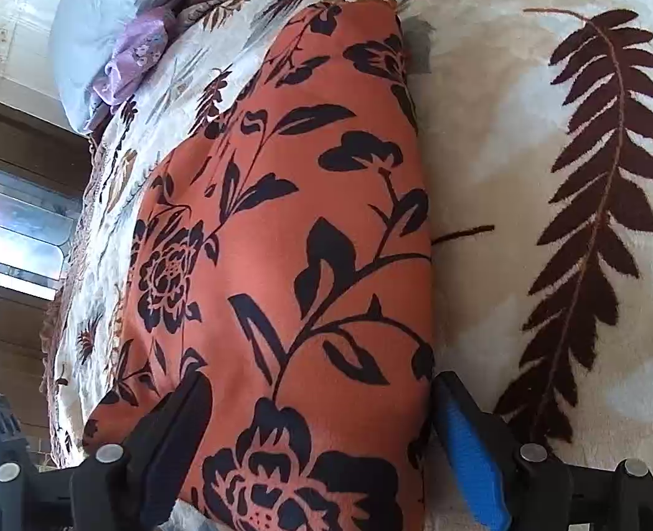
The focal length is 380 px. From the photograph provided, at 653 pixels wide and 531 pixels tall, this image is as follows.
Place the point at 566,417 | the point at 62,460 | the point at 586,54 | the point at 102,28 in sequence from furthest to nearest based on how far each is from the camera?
the point at 102,28, the point at 62,460, the point at 586,54, the point at 566,417

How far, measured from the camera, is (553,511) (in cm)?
5.4

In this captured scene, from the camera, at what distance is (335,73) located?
0.159 m

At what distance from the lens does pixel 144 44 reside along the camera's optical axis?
52.8 centimetres

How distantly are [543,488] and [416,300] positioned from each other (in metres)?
0.070

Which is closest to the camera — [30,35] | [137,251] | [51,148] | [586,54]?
[586,54]

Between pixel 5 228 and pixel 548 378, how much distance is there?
128.9 centimetres

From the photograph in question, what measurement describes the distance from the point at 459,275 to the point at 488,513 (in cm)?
9.4

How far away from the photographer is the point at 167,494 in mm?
75

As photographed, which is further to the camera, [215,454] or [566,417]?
[215,454]

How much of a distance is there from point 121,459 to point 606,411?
136 mm

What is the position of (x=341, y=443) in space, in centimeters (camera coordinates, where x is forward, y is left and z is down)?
(10.2, -0.5, 5.1)

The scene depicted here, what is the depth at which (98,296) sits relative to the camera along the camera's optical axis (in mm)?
467

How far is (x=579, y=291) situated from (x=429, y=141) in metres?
0.102

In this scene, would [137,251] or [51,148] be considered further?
[51,148]

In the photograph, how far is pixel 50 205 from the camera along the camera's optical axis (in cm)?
98.7

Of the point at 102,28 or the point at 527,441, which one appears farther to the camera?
the point at 102,28

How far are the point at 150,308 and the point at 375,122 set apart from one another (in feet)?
0.559

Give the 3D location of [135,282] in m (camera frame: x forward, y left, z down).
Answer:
(0.238, 0.130, 0.011)

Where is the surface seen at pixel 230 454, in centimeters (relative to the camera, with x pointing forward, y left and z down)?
(12.4, 3.5, 6.8)

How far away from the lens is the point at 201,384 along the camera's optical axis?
0.345 ft

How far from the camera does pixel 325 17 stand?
17.7 cm

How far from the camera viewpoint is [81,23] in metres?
0.604
